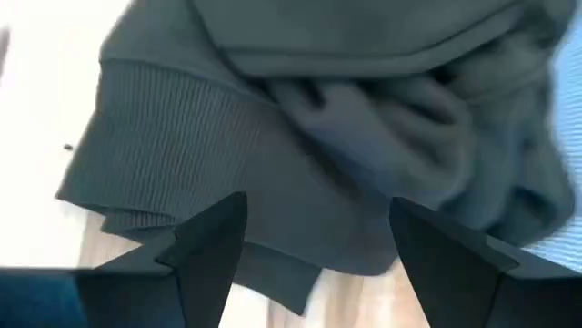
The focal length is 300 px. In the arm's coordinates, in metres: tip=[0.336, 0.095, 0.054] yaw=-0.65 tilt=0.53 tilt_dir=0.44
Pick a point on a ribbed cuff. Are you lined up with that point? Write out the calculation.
Ribbed cuff: pixel (174, 155)
Where the gripper would land: (290, 210)
Gap right in the picture ≈ -0.054 m
Gap up in the picture ≈ 0.025 m
Picture right, in the arm's axes = (cos(yaw), sin(yaw)) = (cos(-0.65), sin(-0.65)) = (0.796, -0.605)
Picture up, in the arm's axes = (-sin(yaw), cos(yaw)) = (0.605, 0.796)
Move = gap right × picture right + gap up × picture up = -0.054 × (0.796, -0.605) + 0.025 × (0.605, 0.796) = (-0.028, 0.053) m
Target = tip + move = (0.336, 0.095) + (-0.028, 0.053) = (0.308, 0.148) m
Distance to move = √((-0.028)² + 0.053²) = 0.060 m
Lined up (within 0.02 m)? 0.060 ≥ 0.02, so no
